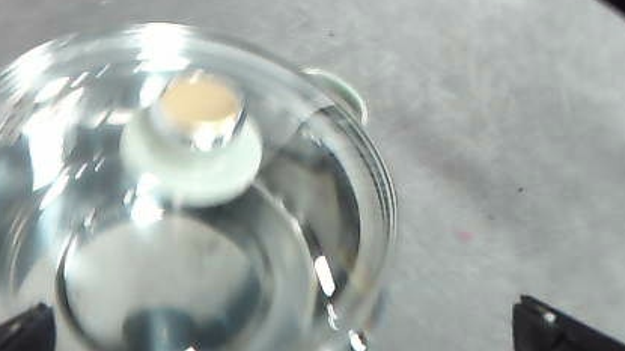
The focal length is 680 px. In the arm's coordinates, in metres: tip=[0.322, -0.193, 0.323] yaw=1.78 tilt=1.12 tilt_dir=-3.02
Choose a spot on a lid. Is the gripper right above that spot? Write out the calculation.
Lid: at (151, 180)
Spot straight below the gripper: below the picture
Gap right in the picture: about -0.041 m
Gap up in the picture: about 0.155 m
Picture right, in the arm's axes = (cos(yaw), sin(yaw)) = (cos(1.78), sin(1.78)) = (-0.208, 0.978)
Picture up, in the arm's axes = (-sin(yaw), cos(yaw)) = (-0.978, -0.208)
Move = gap right * picture right + gap up * picture up = -0.041 * (-0.208, 0.978) + 0.155 * (-0.978, -0.208) = (-0.143, -0.072) m
Target = tip + move = (0.322, -0.193) + (-0.143, -0.072) = (0.179, -0.265) m
Distance to move = sqrt((-0.143)^2 + (-0.072)^2) = 0.160 m
Lined up (within 0.02 m)? 0.160 >= 0.02, so no
